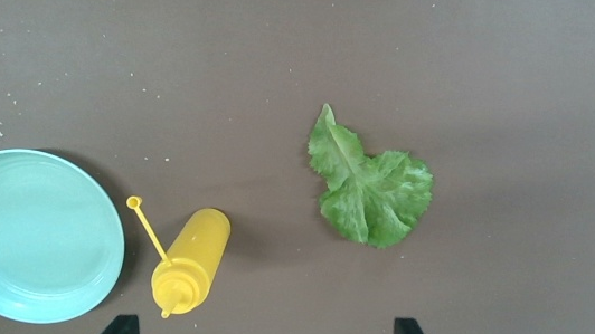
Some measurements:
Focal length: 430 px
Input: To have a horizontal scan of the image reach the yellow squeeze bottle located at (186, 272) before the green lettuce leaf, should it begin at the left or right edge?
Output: left
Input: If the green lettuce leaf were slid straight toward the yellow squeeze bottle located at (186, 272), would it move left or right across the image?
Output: left
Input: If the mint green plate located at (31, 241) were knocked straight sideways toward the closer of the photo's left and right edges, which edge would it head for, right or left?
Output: left
